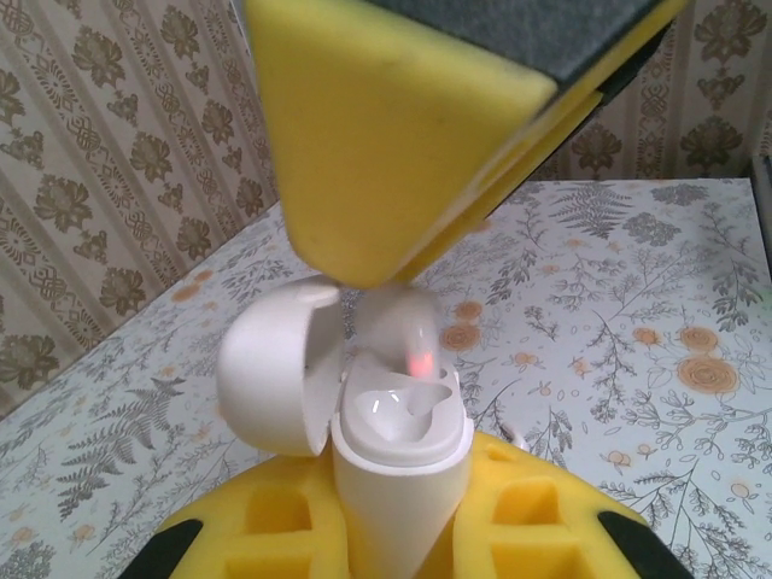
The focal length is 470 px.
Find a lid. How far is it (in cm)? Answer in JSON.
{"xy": [280, 362], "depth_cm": 6.0}
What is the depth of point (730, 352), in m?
0.37
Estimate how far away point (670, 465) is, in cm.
30.8
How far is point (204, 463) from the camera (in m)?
0.40
